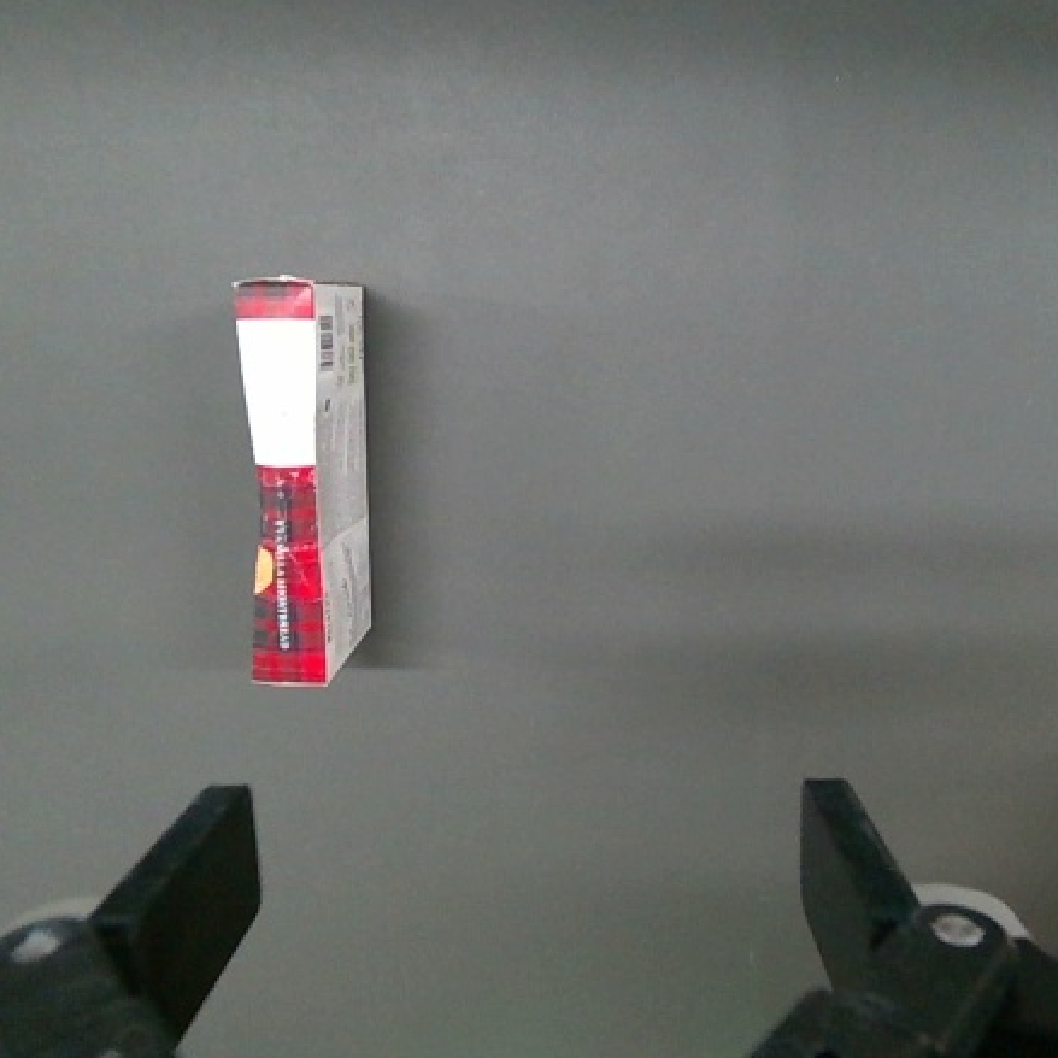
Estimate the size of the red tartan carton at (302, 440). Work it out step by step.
Physical size ≈ 20.6 cm
Opposite edges: (298, 277), (308, 682)
Size in the image = √((308 - 298)² + (682 - 277)²) = 405 px
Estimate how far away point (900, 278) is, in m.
0.518
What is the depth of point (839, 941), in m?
0.115
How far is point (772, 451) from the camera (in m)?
0.539
